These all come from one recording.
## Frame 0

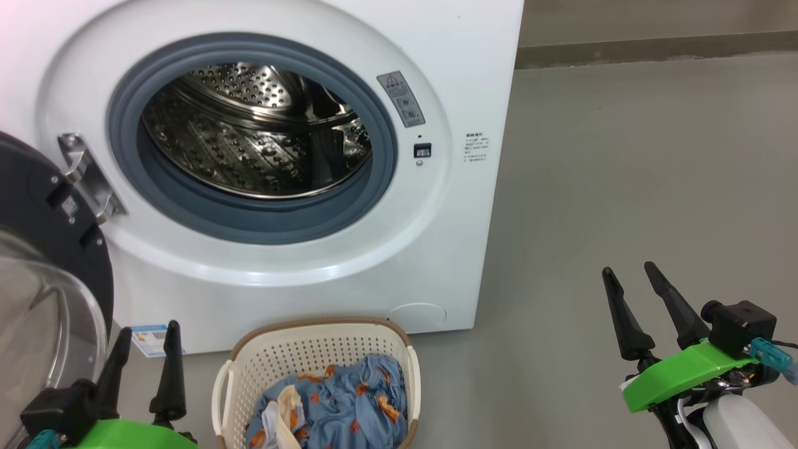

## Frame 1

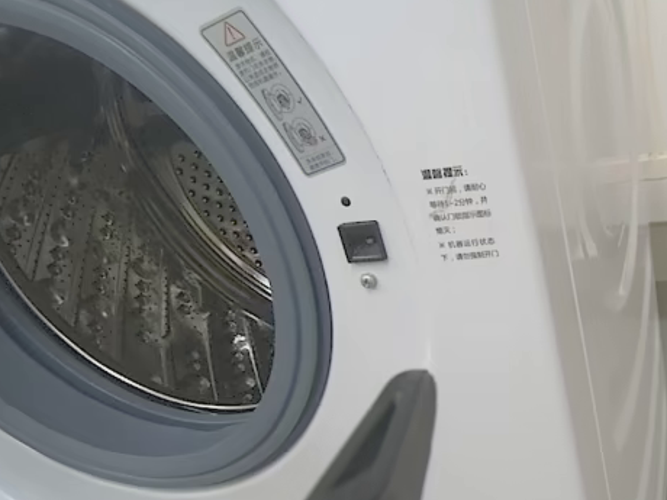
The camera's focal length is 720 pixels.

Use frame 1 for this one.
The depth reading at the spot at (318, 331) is 15.5 inches.
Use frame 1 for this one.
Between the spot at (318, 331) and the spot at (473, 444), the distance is 4.0 inches.
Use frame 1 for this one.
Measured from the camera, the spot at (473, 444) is 14.1 inches away.
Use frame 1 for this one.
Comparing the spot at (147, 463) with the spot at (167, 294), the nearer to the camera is the spot at (147, 463).
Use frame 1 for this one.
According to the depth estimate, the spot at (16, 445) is 21.8 inches from the camera.
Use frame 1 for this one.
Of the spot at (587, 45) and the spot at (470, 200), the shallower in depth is the spot at (470, 200).
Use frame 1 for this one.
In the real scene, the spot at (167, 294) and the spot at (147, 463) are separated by 6.6 inches, point to point.
